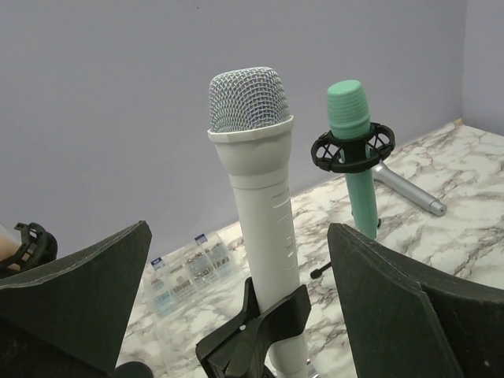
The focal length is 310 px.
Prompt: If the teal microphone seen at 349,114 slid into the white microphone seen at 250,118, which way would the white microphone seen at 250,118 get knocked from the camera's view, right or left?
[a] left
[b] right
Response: a

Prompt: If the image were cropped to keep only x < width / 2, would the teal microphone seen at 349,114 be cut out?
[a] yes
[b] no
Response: a

